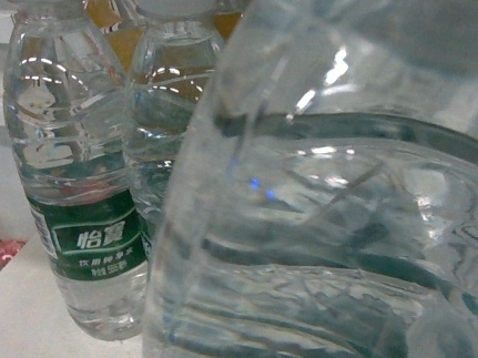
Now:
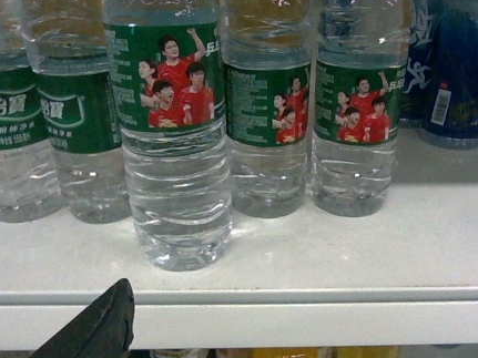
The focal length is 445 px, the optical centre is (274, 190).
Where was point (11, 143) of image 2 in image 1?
[105, 274]
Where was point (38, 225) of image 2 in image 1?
[129, 350]
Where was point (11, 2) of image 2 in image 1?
[115, 119]
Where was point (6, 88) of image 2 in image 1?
[101, 218]
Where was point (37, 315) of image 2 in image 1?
out of view
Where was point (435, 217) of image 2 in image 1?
out of view
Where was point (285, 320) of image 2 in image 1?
out of view
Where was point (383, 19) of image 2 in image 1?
out of view
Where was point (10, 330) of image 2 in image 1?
out of view
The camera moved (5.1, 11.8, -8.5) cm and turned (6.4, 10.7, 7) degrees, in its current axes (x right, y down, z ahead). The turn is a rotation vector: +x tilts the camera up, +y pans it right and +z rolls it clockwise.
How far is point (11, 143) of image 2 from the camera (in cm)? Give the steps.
Same point in image 1: (105, 274)
Lens distortion: small
Without the rotation = (105, 274) rotated by (-6.4, -10.7, -7) degrees = (11, 366)
Shift in y = 366 - 143 = 223 px
Pixels from centre = 366 - 190 = 176 px
Depth = (focal length × move down - pixels from centre × move ahead) / shift = (445 × 11.8 - 176 × (-8.5)) / 223 = (5251 - (-1496)) / 223 = 6747 / 223 = 30.3 cm
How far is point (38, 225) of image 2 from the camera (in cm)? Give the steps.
Same point in image 1: (129, 350)
Lens distortion: small
Without the rotation = (129, 350) rotated by (-6.4, -10.7, -7) degrees = (47, 450)
Shift in y = 450 - 225 = 225 px
Pixels from centre = 450 - 190 = 260 px
Depth = (focal length × move down - pixels from centre × move ahead) / shift = (445 × 11.8 - 260 × (-8.5)) / 225 = (5251 - (-2210)) / 225 = 7461 / 225 = 33.2 cm
